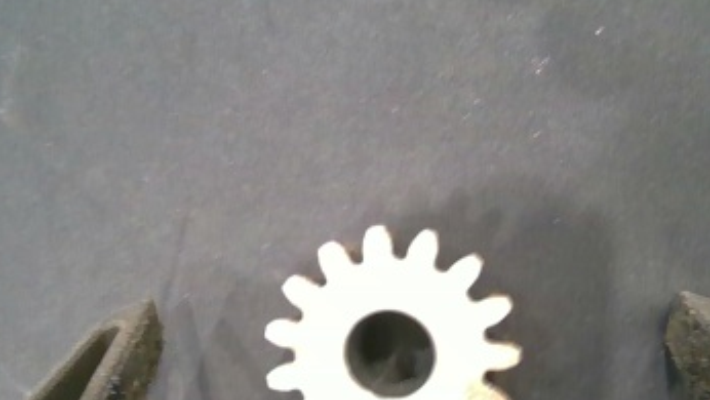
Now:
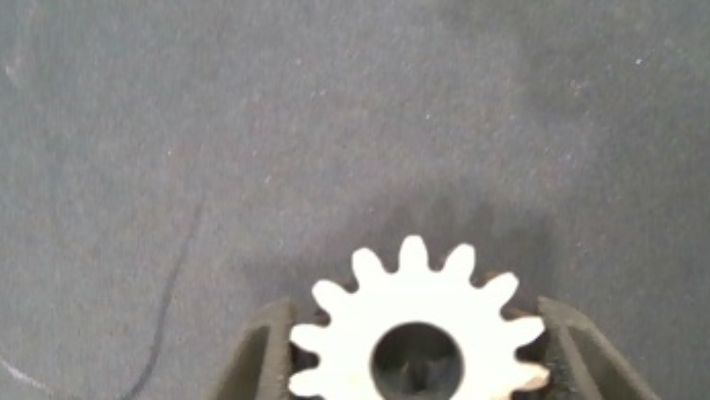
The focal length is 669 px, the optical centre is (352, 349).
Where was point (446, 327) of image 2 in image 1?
[414, 313]
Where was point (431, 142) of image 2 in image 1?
[399, 135]
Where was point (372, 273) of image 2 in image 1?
[338, 266]
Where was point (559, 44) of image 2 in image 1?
[515, 24]
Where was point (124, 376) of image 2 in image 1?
hidden
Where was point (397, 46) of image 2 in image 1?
[357, 45]
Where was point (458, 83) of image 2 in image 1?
[420, 74]
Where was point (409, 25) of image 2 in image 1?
[367, 24]
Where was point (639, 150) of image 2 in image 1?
[607, 120]
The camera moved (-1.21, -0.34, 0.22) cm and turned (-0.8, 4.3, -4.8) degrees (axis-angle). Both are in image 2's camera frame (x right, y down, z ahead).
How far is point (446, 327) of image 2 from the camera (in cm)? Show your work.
Same point in image 1: (414, 313)
Lens distortion: small
With the camera's turn undone = (414, 313) rotated by (0.8, -4.3, 4.8) degrees = (367, 307)
Parallax in x = 367 - 446 = -79 px
Pixels from centre = 367 - 352 = 15 px
Depth = (focal length * move right - pixels from centre * move ahead) / parallax = (669 * (-1.21) - 15 * 0.22) / (-79) = (-809.49 - 3.3) / (-79) = -812.79 / (-79) = 10.3 cm
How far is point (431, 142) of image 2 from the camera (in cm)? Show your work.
Same point in image 1: (399, 135)
Lens distortion: small
With the camera's turn undone = (399, 135) rotated by (0.8, -4.3, 4.8) degrees = (367, 128)
Parallax in x = 367 - 431 = -64 px
Pixels from centre = 367 - 352 = 15 px
Depth = (focal length * move right - pixels from centre * move ahead) / parallax = (669 * (-1.21) - 15 * 0.22) / (-64) = (-809.49 - 3.3) / (-64) = -812.79 / (-64) = 12.7 cm
